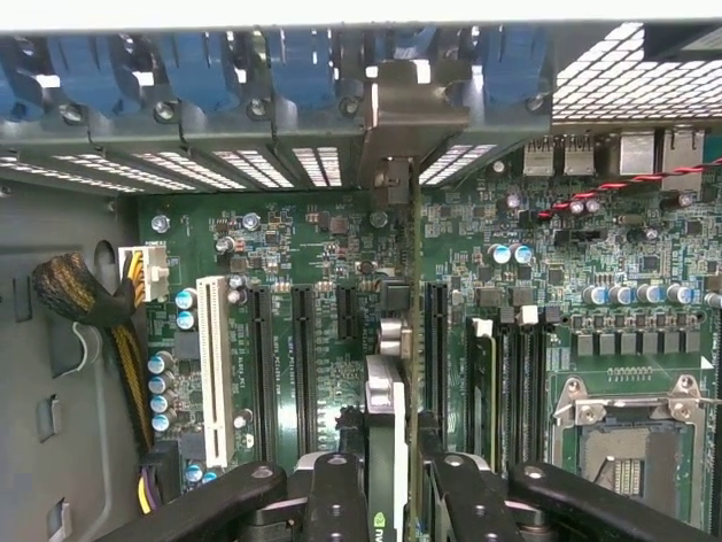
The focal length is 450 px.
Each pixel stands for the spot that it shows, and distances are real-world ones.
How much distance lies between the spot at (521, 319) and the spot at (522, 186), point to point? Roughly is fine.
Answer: 0.06 m
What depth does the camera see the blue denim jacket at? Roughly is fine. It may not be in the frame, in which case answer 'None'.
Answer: None
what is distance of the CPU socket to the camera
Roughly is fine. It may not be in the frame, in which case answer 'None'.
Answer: 0.22 m
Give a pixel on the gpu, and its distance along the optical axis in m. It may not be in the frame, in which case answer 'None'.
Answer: (386, 427), 0.13 m
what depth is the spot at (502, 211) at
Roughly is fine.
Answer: 0.21 m
